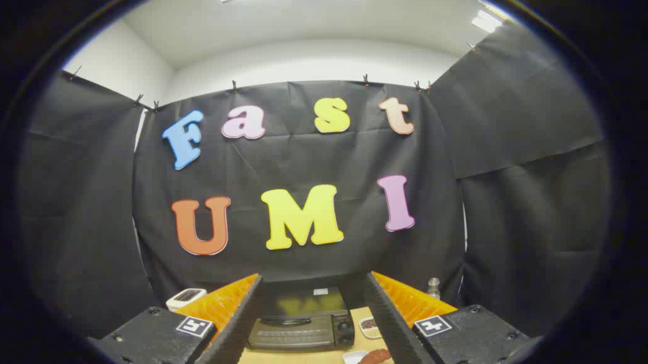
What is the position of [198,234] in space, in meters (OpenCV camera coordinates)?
(-0.596, 0.276, 0.785)

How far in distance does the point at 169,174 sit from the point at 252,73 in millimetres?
934

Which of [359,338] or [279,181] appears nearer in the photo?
[359,338]

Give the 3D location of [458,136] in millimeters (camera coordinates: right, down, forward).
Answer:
(814, -336, 988)

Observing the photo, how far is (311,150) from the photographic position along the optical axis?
0.99m

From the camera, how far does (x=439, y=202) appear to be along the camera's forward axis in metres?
0.98

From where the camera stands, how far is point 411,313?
0.08m

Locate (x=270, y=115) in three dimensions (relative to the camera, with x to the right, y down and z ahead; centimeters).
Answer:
(-28.4, -42.2, 101.3)

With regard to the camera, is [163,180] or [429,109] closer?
[163,180]

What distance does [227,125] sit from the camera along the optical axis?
96.0cm

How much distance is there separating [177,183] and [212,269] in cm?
52.7

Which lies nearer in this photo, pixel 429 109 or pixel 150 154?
pixel 150 154

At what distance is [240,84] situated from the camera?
3.562 feet

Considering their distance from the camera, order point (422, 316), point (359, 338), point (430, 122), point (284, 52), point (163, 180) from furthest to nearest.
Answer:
1. point (284, 52)
2. point (430, 122)
3. point (163, 180)
4. point (359, 338)
5. point (422, 316)

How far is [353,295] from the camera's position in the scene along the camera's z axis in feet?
2.62

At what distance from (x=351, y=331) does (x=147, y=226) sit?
108.3 cm

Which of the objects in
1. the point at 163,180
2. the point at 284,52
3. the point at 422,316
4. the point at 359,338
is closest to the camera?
the point at 422,316

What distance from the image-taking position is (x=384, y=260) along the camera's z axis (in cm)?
86.5

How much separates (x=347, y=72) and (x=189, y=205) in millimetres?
1358

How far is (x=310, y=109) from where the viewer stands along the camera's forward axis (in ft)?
3.46

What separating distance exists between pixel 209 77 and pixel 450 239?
2.02 metres

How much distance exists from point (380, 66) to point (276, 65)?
776 mm

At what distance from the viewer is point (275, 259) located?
0.81 metres
